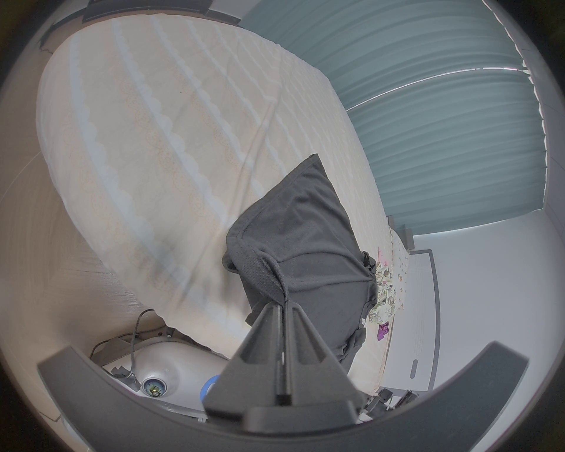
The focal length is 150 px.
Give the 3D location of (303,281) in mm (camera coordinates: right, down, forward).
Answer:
(34, 87, 232)

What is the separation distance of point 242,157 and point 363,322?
0.63 meters

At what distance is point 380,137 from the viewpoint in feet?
4.02

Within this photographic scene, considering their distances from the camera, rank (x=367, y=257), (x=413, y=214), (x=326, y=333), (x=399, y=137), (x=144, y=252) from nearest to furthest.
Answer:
(x=144, y=252) < (x=326, y=333) < (x=367, y=257) < (x=399, y=137) < (x=413, y=214)

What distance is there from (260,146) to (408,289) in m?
1.84

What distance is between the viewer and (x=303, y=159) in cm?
32.0

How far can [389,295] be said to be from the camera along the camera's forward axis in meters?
0.55

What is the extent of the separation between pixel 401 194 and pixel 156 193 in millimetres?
2056

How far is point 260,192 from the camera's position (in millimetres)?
214

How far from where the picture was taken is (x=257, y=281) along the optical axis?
105 mm

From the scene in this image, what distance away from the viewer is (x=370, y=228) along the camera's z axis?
27.55 inches

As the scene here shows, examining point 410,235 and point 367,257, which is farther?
point 410,235

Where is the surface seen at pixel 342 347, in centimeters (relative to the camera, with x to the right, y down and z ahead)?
(16.1, 32.1, 32.5)

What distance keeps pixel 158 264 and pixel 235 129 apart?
19.9 centimetres

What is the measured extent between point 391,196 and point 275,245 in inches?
75.58

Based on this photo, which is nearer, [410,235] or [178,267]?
[178,267]

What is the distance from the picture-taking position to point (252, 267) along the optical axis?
0.11 metres

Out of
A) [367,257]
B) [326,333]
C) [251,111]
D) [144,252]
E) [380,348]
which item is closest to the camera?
[144,252]

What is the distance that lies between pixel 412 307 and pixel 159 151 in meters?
1.88

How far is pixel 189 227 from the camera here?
0.14 metres

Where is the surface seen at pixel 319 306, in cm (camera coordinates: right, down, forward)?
(7.2, 15.2, 26.7)

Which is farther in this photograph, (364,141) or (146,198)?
(364,141)

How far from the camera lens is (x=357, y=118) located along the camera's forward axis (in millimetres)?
1223
